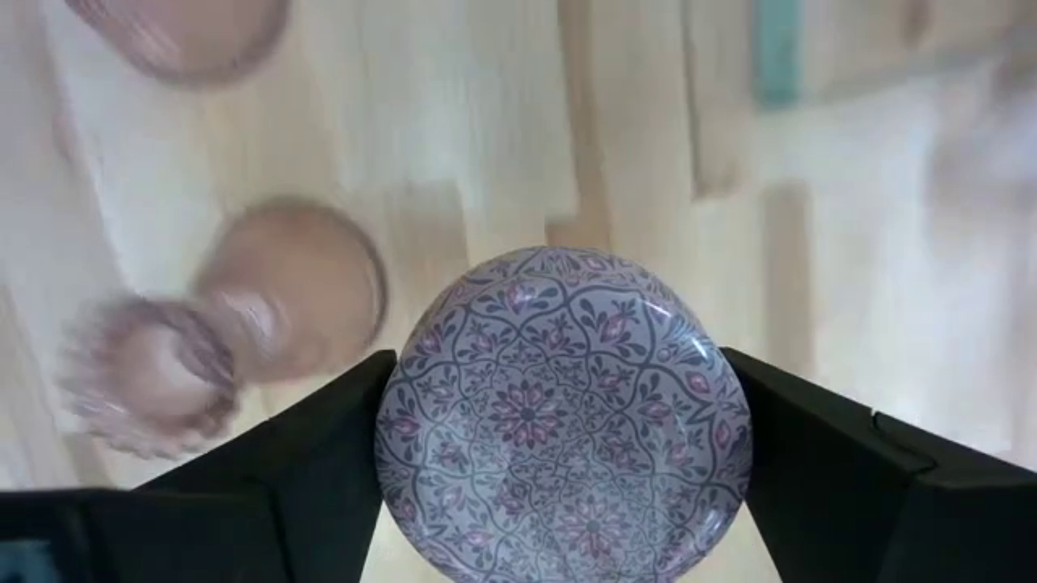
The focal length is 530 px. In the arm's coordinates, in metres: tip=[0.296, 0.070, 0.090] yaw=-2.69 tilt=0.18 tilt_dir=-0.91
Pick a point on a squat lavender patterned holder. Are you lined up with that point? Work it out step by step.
Squat lavender patterned holder: pixel (561, 412)
Spot straight below the gripper: (565, 378)
Error right in the image ~ -0.001 m
Error up in the image ~ 0.002 m
Image right, in the arm's axes = (cos(yaw), sin(yaw)) = (cos(-2.69), sin(-2.69)) = (-0.900, -0.436)
Image up, in the arm's axes = (-sin(yaw), cos(yaw)) = (0.436, -0.900)
Move = error right * image right + error up * image up = -0.001 * (-0.900, -0.436) + 0.002 * (0.436, -0.900) = (0.002, -0.001) m
Goal = tip + move = (0.296, 0.070) + (0.002, -0.001) = (0.298, 0.069) m
Distance to move = sqrt(0.002**2 + (-0.001)**2) = 0.002 m
Lined up (within 0.02 m)? 0.002 < 0.02, so yes
